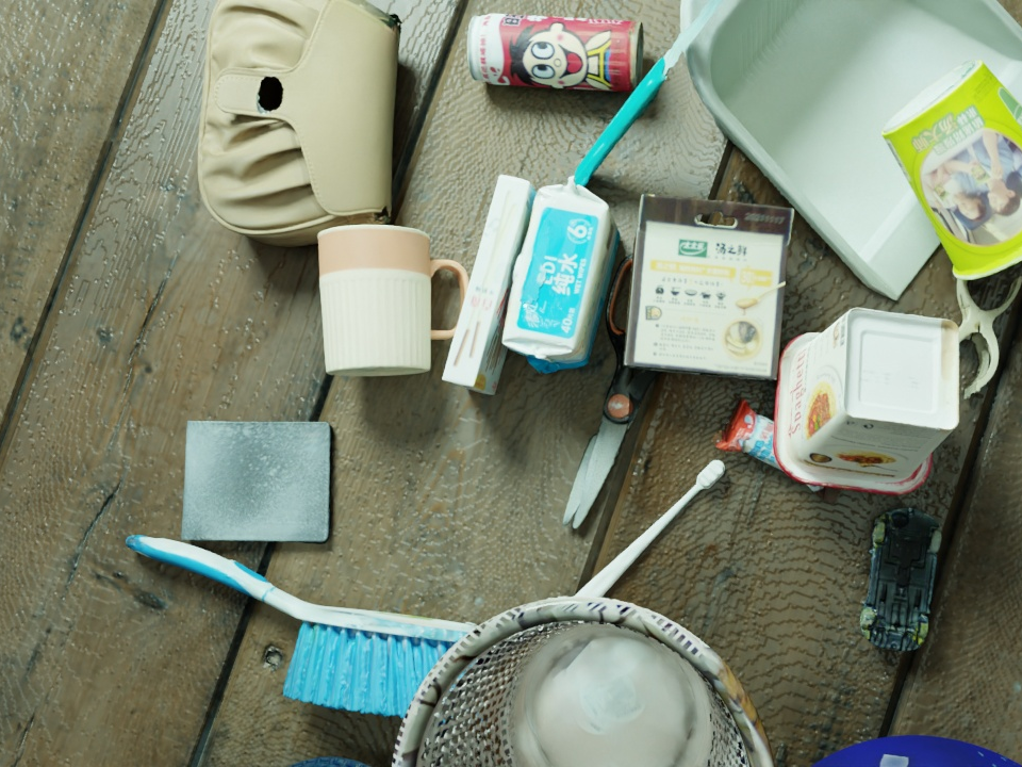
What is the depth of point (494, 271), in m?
0.727
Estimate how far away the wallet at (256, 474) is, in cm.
78.1
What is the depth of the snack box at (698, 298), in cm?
72.5
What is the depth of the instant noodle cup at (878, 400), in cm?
67.7
